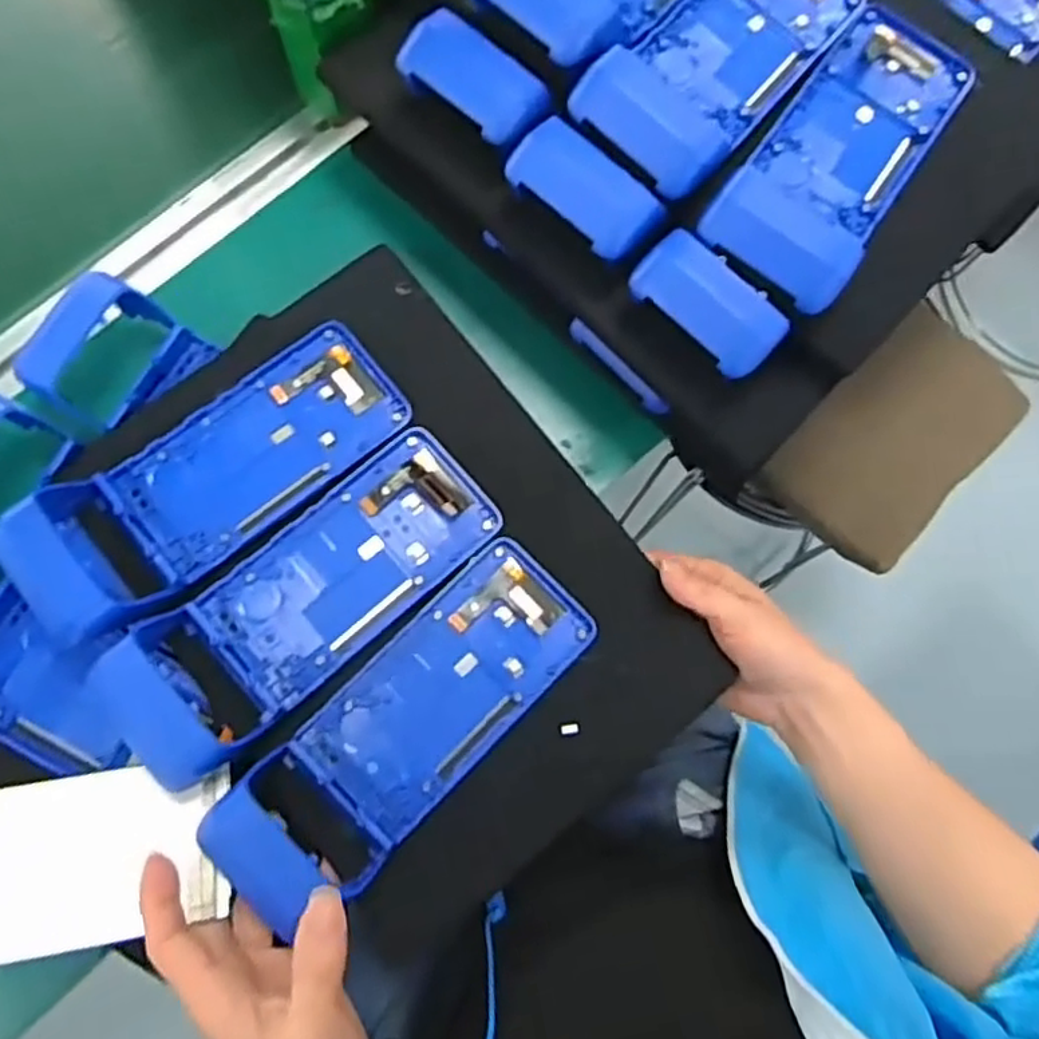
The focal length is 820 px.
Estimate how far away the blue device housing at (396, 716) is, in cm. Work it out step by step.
Opposite edges: (555, 581), (241, 895)
Physical span: about 24.1 cm
Span in pixels = sqrt((555 - 241)^2 + (895 - 581)^2) = 444 px
Depth = focal length * physical span / span in pixels = 820 * 24.1 / 444 = 44.5 cm
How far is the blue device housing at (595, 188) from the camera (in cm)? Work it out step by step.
Opposite edges: (522, 139), (644, 238)
Physical span: about 8.3 cm
Span in pixels = sqrt((644 - 522)^2 + (238 - 139)^2) = 157 px
Depth = focal length * physical span / span in pixels = 820 * 8.3 / 157 = 43.4 cm
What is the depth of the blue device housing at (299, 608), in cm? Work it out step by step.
Opposite edges: (122, 739), (470, 477)
Physical span: about 23.7 cm
Span in pixels = sqrt((470 - 122)^2 + (739 - 477)^2) = 436 px
Depth = focal length * physical span / span in pixels = 820 * 23.7 / 436 = 44.6 cm
